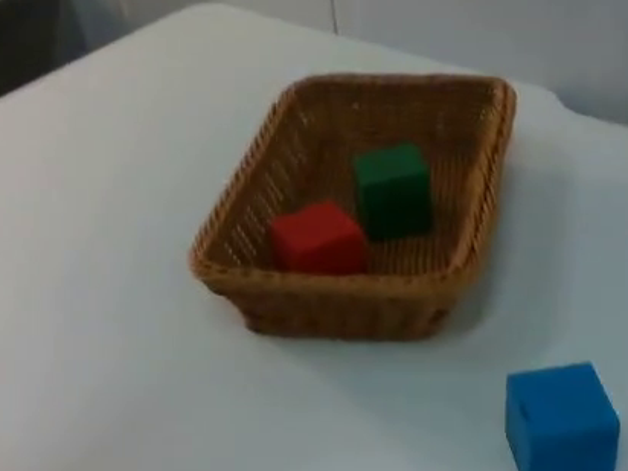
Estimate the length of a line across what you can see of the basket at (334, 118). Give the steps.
Real span ~ 19.7 cm
Edge pixels: (220, 198), (495, 212)
Span in the image = sqrt((495 - 220)**2 + (212 - 198)**2) = 275 px
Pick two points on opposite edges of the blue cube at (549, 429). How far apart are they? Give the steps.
Real span ~ 6.5 cm
Edge pixels: (508, 436), (618, 419)
Span in the image = sqrt((618 - 508)**2 + (436 - 419)**2) = 111 px
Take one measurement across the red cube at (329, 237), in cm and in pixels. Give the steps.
Real span ~ 6.5 cm
Edge pixels: (270, 237), (365, 237)
Span in the image = 365 - 270 = 95 px
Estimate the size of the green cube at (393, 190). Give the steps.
Real span ~ 6.5 cm
Edge pixels: (388, 149), (399, 237)
Span in the image = sqrt((399 - 388)**2 + (237 - 149)**2) = 89 px
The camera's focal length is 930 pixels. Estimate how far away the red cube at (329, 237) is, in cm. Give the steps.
Depth = focal length * real span / span in the image = 930 * 6.5 / 95 = 63.6 cm
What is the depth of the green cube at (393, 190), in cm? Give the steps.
Depth = focal length * real span / span in the image = 930 * 6.5 / 89 = 67.9 cm
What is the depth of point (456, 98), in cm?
76.8
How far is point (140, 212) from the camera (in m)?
0.782
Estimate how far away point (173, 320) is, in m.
0.668
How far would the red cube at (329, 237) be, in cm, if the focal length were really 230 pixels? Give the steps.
Depth = focal length * real span / span in the image = 230 * 6.5 / 95 = 15.7 cm
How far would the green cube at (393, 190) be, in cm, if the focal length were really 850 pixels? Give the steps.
Depth = focal length * real span / span in the image = 850 * 6.5 / 89 = 62.1 cm
